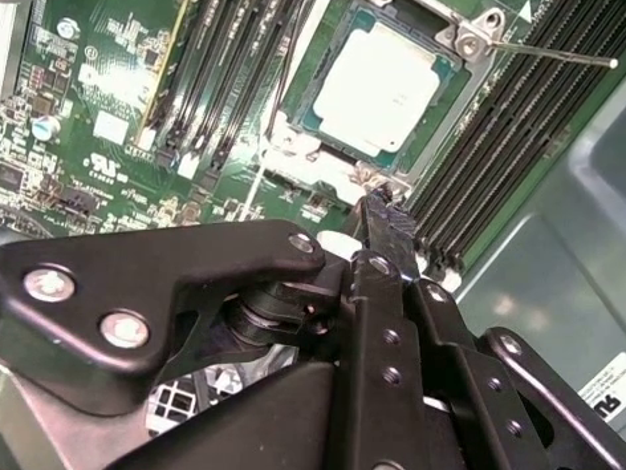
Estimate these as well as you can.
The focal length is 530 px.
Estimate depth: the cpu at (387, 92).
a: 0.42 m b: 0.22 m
b
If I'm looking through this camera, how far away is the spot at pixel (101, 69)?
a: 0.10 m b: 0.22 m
b
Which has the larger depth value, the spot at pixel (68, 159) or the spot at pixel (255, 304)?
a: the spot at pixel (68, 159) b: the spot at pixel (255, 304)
a
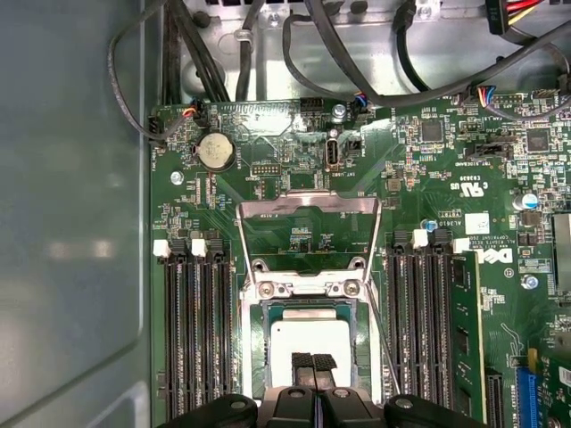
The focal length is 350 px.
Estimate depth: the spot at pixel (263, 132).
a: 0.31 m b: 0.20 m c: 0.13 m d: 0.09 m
b
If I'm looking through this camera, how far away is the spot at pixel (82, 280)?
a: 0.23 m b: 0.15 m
b
